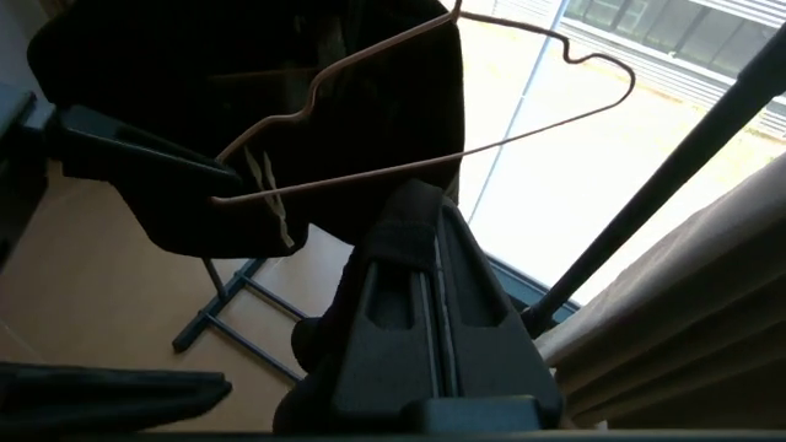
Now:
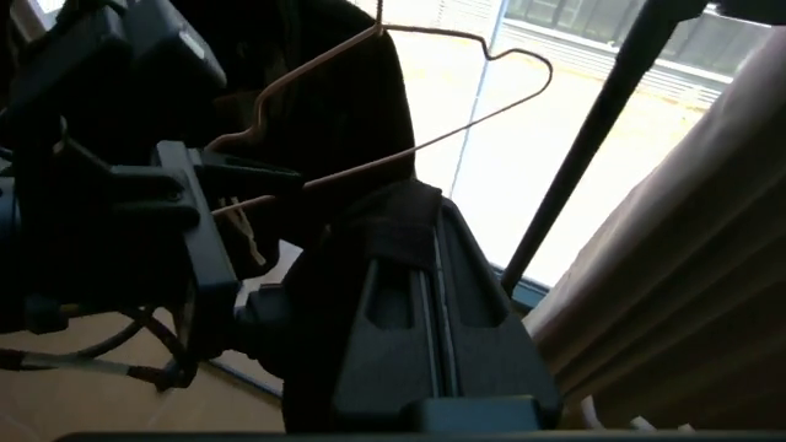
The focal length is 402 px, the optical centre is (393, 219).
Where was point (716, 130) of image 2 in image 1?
out of view
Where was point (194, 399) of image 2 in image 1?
[209, 365]
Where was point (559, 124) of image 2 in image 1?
[613, 135]
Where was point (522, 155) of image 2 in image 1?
[568, 162]
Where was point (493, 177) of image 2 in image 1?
[532, 182]
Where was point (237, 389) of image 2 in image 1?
[249, 364]
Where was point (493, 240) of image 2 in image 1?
[523, 246]
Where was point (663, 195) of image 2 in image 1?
[728, 226]
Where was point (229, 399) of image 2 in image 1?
[240, 373]
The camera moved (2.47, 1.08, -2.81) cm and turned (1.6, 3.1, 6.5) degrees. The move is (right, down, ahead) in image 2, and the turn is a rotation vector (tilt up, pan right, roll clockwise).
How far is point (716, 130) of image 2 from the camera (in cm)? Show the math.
Match in image 1: out of view, so can't triangulate
Depth ≈ 55.1 cm
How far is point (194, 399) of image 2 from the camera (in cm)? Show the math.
Match in image 1: (209, 365)
Lens distortion: small
Corrected for the turn = (209, 365) rotated by (-1.6, -3.1, -6.5) degrees = (199, 404)
Shift in x = 199 − 194 = 5 px, too small to triangulate
Depth ≈ 117.4 cm
